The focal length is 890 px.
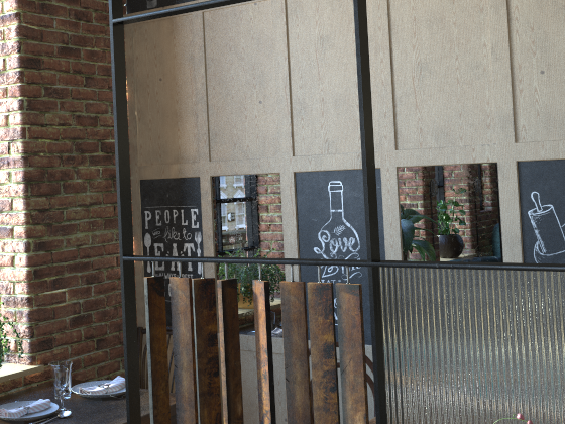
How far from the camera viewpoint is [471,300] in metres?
2.04

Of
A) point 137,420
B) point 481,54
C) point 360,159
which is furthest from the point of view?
point 360,159

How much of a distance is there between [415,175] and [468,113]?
1.10 ft

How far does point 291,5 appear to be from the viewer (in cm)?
414

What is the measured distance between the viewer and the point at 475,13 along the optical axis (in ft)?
12.3

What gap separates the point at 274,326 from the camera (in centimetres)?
428

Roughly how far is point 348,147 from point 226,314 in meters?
1.87

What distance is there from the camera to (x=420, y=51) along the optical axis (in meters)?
3.87

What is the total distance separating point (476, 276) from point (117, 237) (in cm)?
278

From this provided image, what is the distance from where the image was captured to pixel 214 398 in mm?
2364

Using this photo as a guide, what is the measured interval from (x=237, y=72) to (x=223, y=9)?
0.32 meters

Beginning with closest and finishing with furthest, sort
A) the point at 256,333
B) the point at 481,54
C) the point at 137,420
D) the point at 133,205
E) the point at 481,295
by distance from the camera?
the point at 481,295
the point at 256,333
the point at 137,420
the point at 481,54
the point at 133,205

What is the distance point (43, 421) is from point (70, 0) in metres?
2.03

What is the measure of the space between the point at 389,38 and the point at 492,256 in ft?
3.27

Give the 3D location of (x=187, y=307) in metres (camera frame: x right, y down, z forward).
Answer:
(-0.25, 0.25, 2.38)

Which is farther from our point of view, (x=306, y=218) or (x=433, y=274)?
(x=306, y=218)

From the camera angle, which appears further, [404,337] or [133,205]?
[133,205]

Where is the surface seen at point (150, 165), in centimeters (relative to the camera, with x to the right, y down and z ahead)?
(-67, -24, 457)

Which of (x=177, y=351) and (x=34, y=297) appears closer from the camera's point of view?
(x=177, y=351)

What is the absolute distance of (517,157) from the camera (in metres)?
3.71

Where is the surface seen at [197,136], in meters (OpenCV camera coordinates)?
(-0.42, -0.37, 4.42)

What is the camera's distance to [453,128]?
12.5ft

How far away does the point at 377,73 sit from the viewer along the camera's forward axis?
395 cm
